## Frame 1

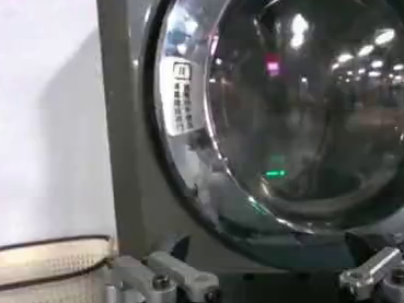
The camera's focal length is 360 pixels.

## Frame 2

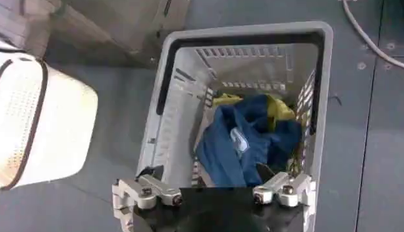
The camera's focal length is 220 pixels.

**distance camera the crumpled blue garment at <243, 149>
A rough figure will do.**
The crumpled blue garment at <243, 149> appears at a camera distance of 42 cm.

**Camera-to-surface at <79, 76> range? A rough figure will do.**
The image puts the surface at <79, 76> at a depth of 92 cm.

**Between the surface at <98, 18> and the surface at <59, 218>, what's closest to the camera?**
Of the surface at <98, 18> and the surface at <59, 218>, the one in front from the camera's view is the surface at <98, 18>.

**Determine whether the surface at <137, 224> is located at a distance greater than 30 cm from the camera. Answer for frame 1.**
yes

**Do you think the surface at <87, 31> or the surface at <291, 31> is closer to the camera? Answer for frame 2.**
Of the surface at <291, 31> and the surface at <87, 31>, the one nearer the lens is the surface at <291, 31>.

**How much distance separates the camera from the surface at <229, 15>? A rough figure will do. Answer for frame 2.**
From where the picture was taken, the surface at <229, 15> is about 67 cm away.

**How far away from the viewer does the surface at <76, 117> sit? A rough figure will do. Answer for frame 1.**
Along the camera's viewing axis, the surface at <76, 117> is 125 cm out.

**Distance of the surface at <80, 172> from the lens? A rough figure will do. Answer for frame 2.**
The surface at <80, 172> lies at roughly 82 cm from the camera.

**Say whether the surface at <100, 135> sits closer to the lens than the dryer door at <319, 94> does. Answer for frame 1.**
no

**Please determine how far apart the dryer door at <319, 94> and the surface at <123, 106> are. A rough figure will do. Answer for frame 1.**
The distance separating the dryer door at <319, 94> and the surface at <123, 106> is roughly 31 cm.

